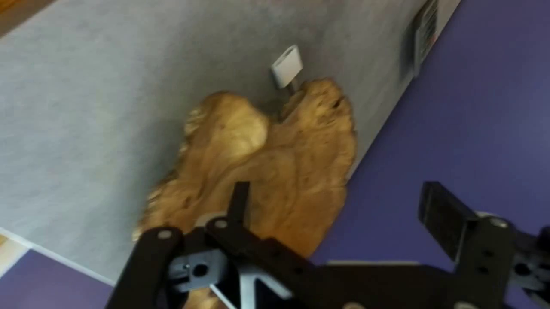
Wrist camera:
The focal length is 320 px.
[request] How much more distant than the plate at column 275, row 171 is the spot at pixel column 462, row 136? A rough figure will do.
[reply] by 27 cm
[request] the depth at the spot at pixel column 163, row 174? A rough figure will do.
[reply] I'd estimate 25 cm.
[request] Depth reading at the spot at pixel column 17, row 205? A rough figure will do.
[reply] The spot at pixel column 17, row 205 sits about 18 cm away.
[request] Which object lies further away from the lens, the spot at pixel column 99, row 49 or the spot at pixel column 293, row 270?
[reply] the spot at pixel column 99, row 49
[request] Checking: how far is the spot at pixel column 410, row 62 from my camera right now? A rough figure will do.
[reply] 62 cm.
[request] Checking: how far is the spot at pixel column 322, row 229 from my camera right now? A rough figure will do.
[reply] Looks like 35 cm.
[request] I'd like to know the distance between the plate at column 275, row 171 and the spot at pixel column 322, row 229. A rough figure will do.
[reply] 10 cm
